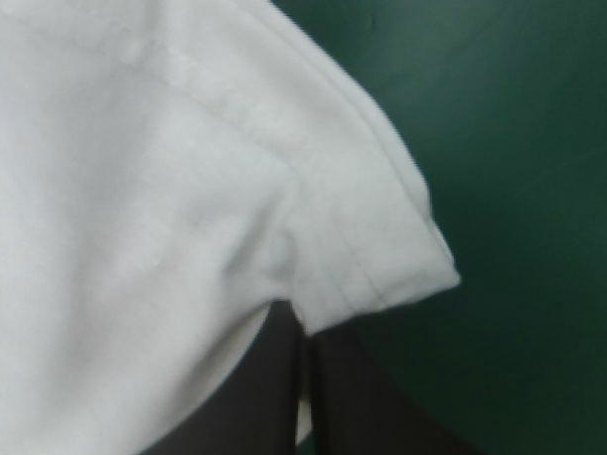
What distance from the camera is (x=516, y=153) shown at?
9.6cm

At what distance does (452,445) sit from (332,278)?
4.7cm

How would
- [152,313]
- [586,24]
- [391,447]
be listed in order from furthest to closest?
[152,313] → [586,24] → [391,447]

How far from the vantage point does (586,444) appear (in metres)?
0.131

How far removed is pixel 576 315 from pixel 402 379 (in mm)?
42

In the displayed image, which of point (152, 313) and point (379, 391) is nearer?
point (379, 391)

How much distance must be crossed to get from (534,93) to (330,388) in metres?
0.064

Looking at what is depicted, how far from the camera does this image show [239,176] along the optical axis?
10.4 cm

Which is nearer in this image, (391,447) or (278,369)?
(391,447)

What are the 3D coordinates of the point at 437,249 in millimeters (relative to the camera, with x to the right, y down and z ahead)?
(28, 5, 104)

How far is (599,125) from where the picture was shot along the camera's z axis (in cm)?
9.3

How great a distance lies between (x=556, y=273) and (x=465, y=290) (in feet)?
0.064

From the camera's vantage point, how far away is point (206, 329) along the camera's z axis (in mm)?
114

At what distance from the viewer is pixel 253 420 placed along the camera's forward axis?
71mm

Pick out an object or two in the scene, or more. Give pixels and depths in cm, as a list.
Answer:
- T-shirt (369,250): 10.5 cm

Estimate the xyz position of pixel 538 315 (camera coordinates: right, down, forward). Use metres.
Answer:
(0.053, 0.020, 0.113)

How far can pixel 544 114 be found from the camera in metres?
0.093

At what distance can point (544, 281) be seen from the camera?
109 mm
